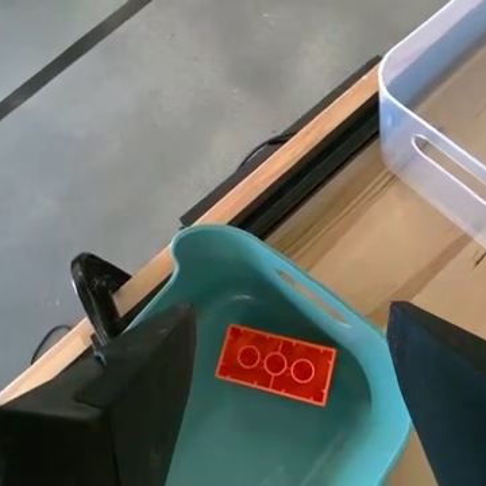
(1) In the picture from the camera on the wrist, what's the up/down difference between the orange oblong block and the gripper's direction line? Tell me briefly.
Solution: 0.096 m down relative to the gripper axis.
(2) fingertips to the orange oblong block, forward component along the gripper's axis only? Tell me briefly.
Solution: Around 0.120 m to go.
